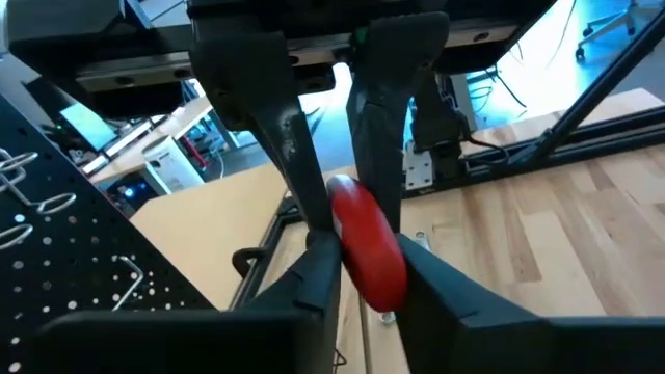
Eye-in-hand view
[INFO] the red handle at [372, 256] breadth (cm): 1.4
